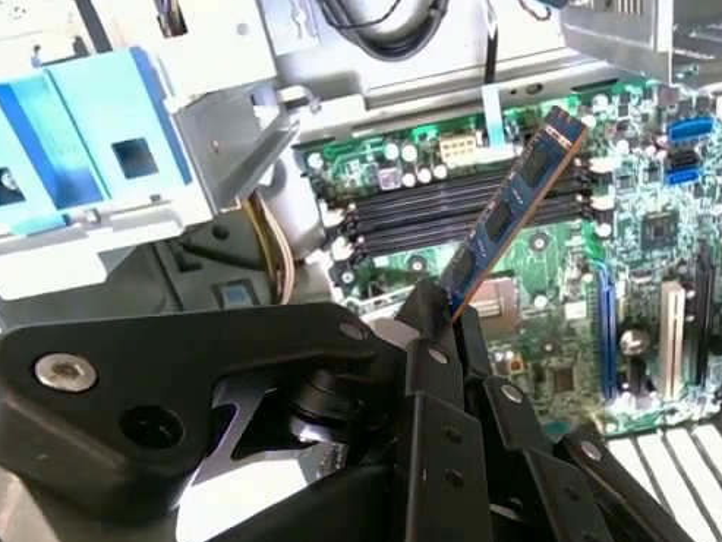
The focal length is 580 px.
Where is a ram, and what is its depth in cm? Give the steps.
Position in the image: (513, 207)
Edges: (449, 300), (573, 117)
Size in the image = sqrt((573 - 449)^2 + (300 - 117)^2) = 221 px
True size: about 5.3 cm
Distance = focal length * true size / size in the image = 580 * 5.3 / 221 = 13.9 cm
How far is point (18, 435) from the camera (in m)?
0.06
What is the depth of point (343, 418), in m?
0.11
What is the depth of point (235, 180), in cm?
21.1
